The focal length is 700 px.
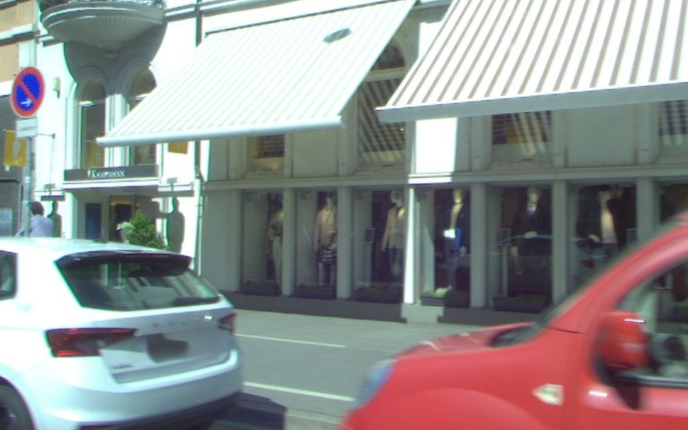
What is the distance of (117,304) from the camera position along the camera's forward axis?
419 centimetres

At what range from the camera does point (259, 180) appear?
12.5 m

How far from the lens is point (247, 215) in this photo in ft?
43.4

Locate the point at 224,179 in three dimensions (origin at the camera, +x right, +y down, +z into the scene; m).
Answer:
(-2.22, -0.64, 13.10)

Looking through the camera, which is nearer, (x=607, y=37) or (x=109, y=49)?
(x=607, y=37)

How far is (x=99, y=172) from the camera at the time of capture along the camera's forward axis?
578 inches

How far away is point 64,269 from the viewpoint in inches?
169

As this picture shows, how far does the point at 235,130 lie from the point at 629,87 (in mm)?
5184

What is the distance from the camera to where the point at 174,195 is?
540 inches

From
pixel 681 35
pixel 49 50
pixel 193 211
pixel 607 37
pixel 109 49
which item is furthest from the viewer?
pixel 49 50

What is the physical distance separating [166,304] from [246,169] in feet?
28.9

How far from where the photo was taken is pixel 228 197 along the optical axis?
13.1m

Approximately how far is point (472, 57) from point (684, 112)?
339cm

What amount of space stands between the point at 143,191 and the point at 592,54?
10183mm

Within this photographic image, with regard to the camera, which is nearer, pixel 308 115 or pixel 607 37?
pixel 607 37

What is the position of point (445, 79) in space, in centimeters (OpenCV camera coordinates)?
(125, -160, 853)

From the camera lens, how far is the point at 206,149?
13376 mm

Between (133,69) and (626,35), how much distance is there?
1007 cm

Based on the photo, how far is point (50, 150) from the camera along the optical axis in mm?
15751

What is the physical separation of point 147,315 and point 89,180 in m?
11.4

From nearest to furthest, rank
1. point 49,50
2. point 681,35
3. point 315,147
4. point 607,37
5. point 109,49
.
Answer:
point 681,35, point 607,37, point 315,147, point 109,49, point 49,50

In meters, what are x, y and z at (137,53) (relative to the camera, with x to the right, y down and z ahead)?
(-4.15, -3.15, 14.24)

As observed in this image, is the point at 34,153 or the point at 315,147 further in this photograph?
the point at 34,153
